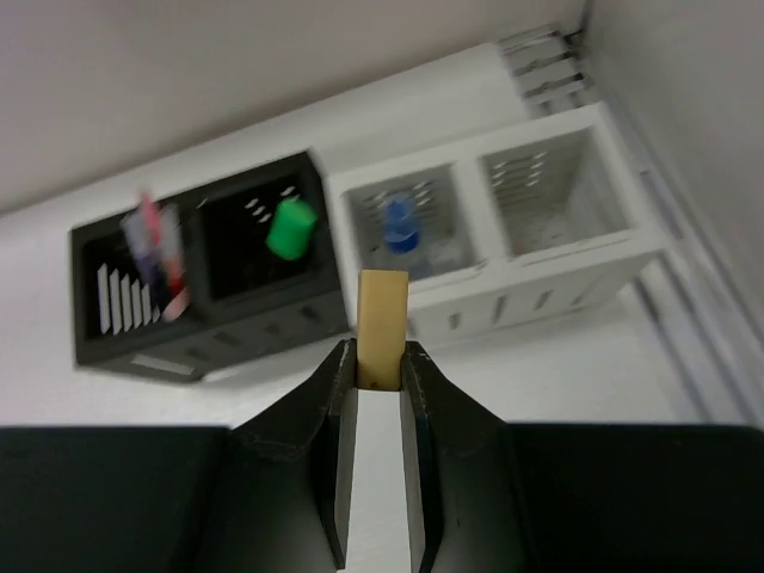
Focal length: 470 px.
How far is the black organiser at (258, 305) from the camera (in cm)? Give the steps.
True span ≈ 18.4 cm
Edge pixels: (74, 323), (330, 239)
Span in pixels = √((330 - 74)² + (323 - 239)²) = 269 px
Distance from the camera = focal length × true span / span in pixels = 470 × 18.4 / 269 = 32.1 cm
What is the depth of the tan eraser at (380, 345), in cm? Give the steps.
True span ≈ 3.2 cm
Edge pixels: (379, 389), (383, 271)
Span in pixels = √((383 - 379)² + (389 - 271)²) = 118 px
Distance from the camera = focal length × true span / span in pixels = 470 × 3.2 / 118 = 12.7 cm
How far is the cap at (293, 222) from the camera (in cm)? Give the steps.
True span ≈ 4.0 cm
Edge pixels: (282, 258), (301, 200)
Span in pixels = √((301 - 282)² + (258 - 200)²) = 61 px
Distance from the camera = focal length × true span / span in pixels = 470 × 4.0 / 61 = 30.8 cm
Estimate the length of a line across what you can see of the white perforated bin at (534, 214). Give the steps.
True span ≈ 18.7 cm
Edge pixels: (340, 271), (640, 192)
Span in pixels = √((640 - 340)² + (271 - 192)²) = 310 px
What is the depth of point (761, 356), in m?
0.37
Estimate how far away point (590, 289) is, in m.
0.32
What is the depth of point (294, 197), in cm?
34.1
